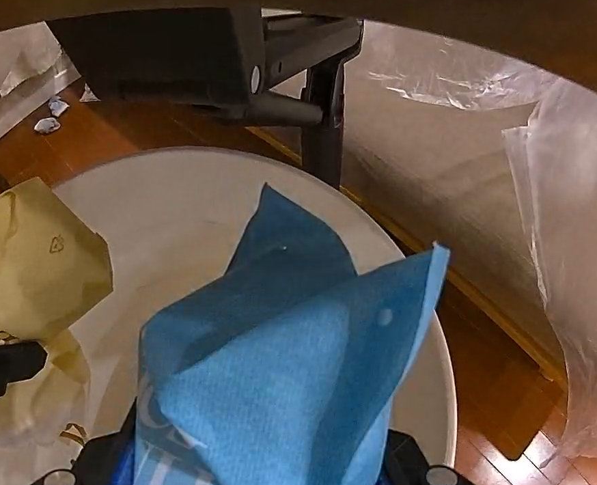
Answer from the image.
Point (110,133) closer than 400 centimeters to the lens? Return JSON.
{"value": true}
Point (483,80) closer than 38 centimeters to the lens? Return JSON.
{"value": false}
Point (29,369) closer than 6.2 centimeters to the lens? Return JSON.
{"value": false}
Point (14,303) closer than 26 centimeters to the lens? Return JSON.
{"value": true}
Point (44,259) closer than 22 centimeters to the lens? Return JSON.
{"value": true}
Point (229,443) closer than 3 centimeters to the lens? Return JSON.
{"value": false}
